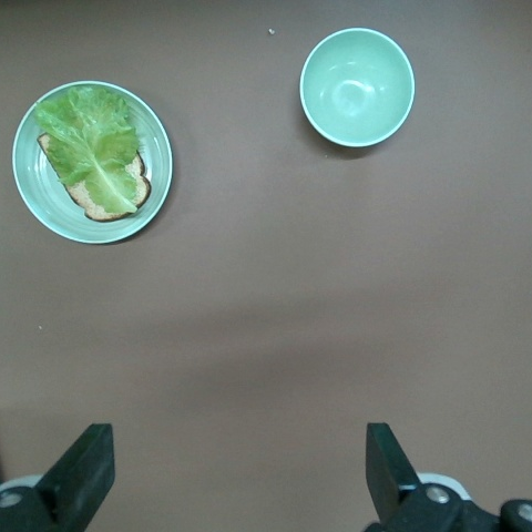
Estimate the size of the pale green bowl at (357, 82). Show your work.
True span ≈ 13.9 cm
Edge pixels: (357, 28), (357, 146)
Apparent span = 146 - 28 = 118 px
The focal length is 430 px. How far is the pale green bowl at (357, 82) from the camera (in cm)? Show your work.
Depth = focal length × true span / apparent span = 430 × 13.9 / 118 = 50.7 cm
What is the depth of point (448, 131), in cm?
55.9
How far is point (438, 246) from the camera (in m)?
0.575
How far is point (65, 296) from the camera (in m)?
0.576
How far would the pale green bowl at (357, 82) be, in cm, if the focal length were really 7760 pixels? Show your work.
Depth = focal length × true span / apparent span = 7760 × 13.9 / 118 = 914.1 cm
